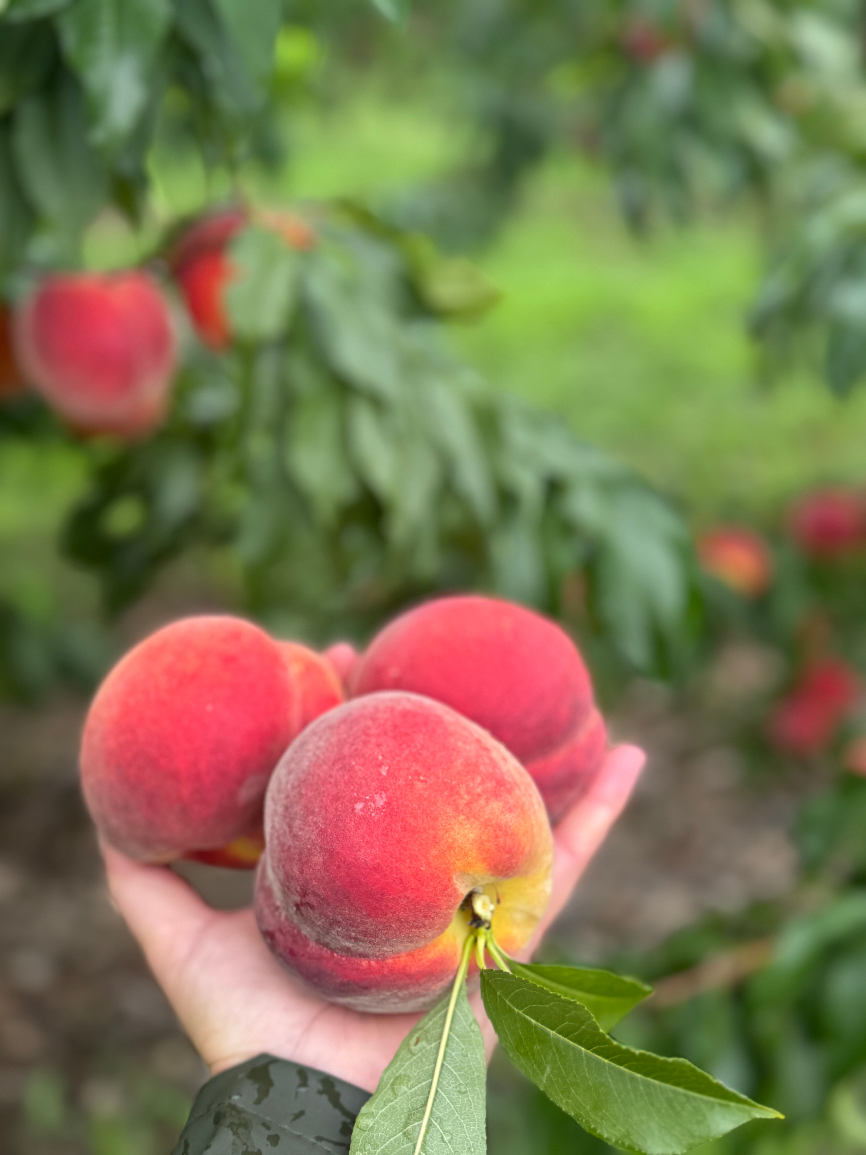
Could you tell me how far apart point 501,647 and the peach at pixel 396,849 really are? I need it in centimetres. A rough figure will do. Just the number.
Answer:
9
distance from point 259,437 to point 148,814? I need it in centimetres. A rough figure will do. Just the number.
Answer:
18
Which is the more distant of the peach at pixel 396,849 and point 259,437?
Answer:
point 259,437
